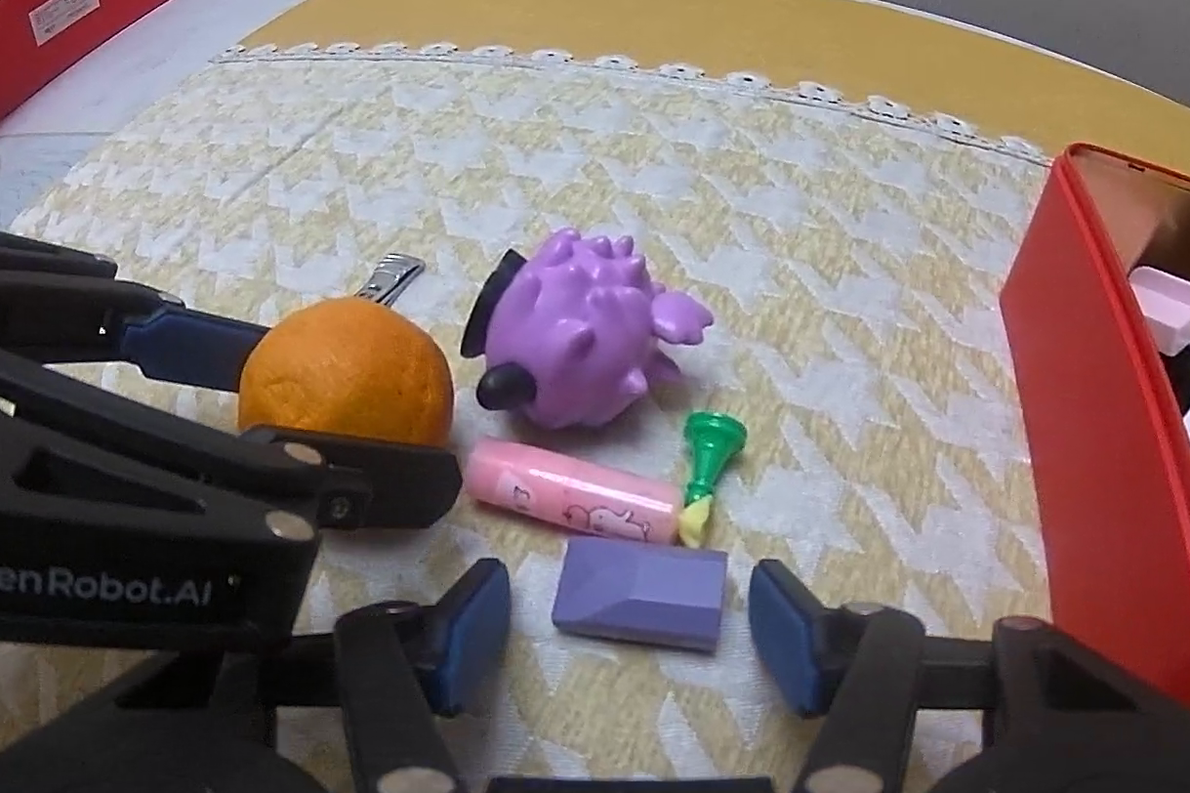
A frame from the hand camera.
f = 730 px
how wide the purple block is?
0.022 metres
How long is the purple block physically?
0.036 metres
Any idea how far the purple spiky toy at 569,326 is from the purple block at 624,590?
0.061 metres
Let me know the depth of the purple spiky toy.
0.167 metres
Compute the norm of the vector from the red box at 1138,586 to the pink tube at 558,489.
0.134 metres
